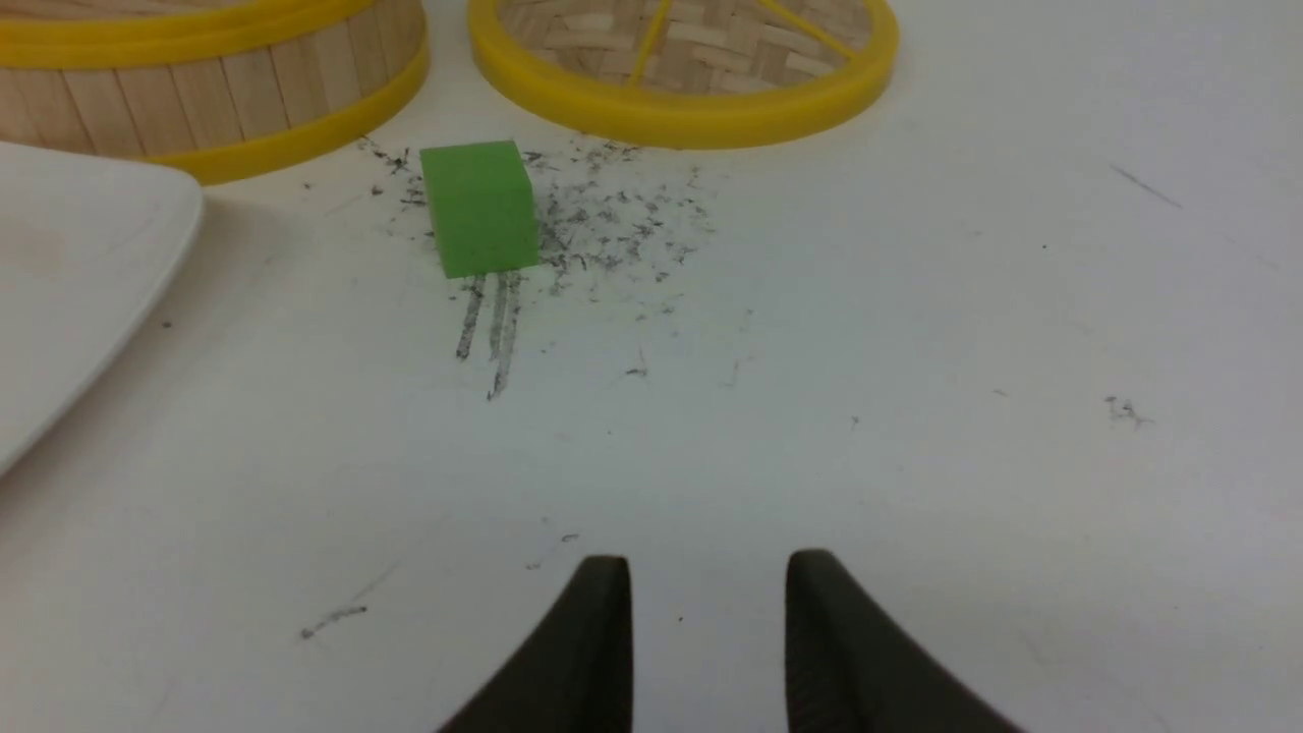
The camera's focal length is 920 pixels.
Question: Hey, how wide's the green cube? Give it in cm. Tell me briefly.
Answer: Roughly 3.6 centimetres.

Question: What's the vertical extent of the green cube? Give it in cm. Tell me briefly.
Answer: I'd say 3.6 centimetres.

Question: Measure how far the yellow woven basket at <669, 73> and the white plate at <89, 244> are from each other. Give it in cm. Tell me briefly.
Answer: About 24.3 centimetres, straight-line.

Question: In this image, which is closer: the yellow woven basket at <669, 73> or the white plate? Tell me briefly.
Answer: Should be the white plate.

